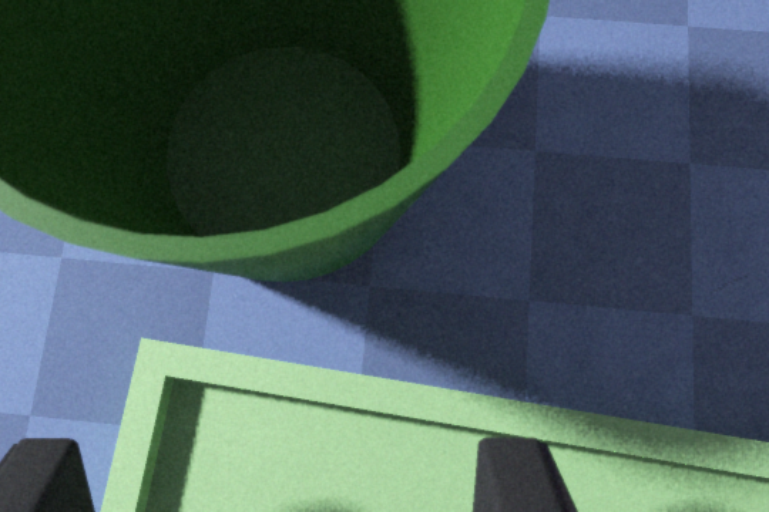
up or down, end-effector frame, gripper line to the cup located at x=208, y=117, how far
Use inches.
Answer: up by 1.8
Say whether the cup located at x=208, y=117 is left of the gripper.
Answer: yep
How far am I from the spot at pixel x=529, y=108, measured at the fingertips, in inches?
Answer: 4.4
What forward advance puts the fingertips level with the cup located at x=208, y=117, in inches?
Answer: 3.1
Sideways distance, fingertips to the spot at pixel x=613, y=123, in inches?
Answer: right by 3.0
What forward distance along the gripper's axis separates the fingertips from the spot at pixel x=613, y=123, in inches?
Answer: 3.2
